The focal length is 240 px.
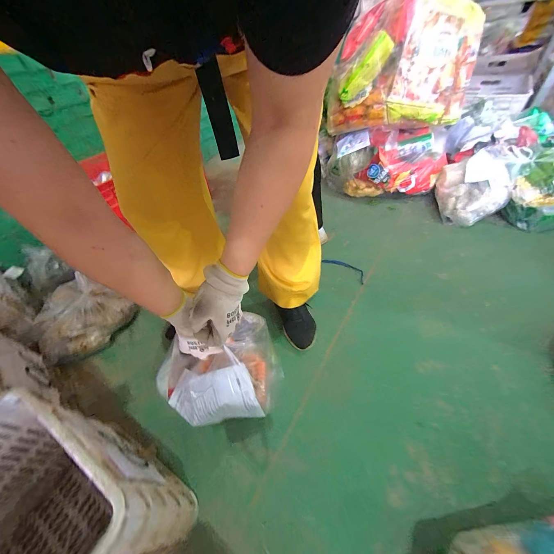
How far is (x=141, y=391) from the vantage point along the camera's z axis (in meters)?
0.670

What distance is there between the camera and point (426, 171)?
3.334ft

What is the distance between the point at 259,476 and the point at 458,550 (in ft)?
1.115

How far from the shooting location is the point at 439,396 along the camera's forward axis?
1.870 feet

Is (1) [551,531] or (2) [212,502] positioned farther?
(2) [212,502]

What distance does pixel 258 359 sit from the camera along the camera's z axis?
1.700ft

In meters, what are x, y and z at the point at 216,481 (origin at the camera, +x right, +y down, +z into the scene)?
(-0.130, 0.437, 0.509)

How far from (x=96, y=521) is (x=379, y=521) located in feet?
1.858

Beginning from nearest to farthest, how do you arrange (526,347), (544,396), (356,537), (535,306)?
1. (356,537)
2. (544,396)
3. (526,347)
4. (535,306)

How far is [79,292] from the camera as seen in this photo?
77.5cm

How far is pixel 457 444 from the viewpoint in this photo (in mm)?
503

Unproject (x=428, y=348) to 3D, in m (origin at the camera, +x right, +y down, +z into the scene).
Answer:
(0.415, 0.195, 0.652)

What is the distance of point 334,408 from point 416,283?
0.493 metres

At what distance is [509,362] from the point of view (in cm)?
61.2

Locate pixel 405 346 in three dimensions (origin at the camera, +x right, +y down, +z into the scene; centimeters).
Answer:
(35.8, 19.4, 66.3)

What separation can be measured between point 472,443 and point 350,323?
1.179 ft

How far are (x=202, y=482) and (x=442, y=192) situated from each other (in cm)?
123.4

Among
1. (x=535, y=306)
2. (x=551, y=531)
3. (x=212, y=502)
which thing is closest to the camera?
(x=551, y=531)

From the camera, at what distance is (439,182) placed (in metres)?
0.983

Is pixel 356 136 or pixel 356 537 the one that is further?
pixel 356 136

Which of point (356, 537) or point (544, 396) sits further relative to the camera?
point (544, 396)

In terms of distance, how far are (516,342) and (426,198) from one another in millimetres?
702

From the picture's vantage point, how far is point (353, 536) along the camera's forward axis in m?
0.442
